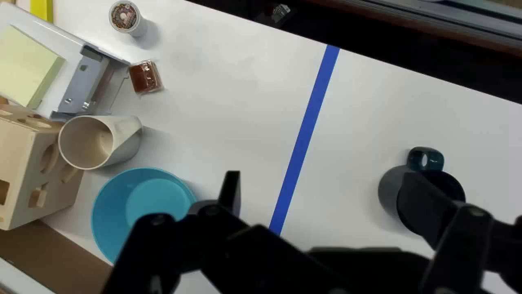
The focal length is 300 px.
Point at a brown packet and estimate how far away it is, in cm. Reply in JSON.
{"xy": [144, 76], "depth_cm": 53.7}
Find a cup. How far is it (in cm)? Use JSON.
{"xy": [389, 189], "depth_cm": 48.6}
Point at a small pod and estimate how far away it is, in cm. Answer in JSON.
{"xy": [124, 17], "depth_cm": 50.6}
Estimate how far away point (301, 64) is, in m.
0.526
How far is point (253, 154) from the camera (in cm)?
53.7
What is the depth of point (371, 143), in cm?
53.0
